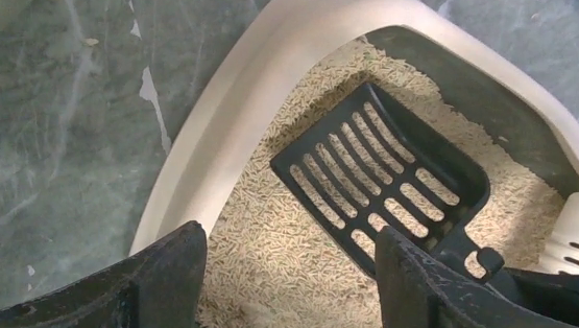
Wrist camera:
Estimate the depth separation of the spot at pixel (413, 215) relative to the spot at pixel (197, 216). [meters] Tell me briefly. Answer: Close to 0.082 metres.
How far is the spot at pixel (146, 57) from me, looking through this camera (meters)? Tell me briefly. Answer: Roughly 0.295 metres from the viewpoint.
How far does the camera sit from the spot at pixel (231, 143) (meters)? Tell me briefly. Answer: Around 0.216 metres.
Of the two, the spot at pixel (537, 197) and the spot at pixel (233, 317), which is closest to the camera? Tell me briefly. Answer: Looks like the spot at pixel (233, 317).
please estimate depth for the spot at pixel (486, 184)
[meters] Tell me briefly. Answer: Somewhere near 0.272 metres.
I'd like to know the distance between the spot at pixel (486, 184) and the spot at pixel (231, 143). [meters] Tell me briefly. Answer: ~0.161 metres
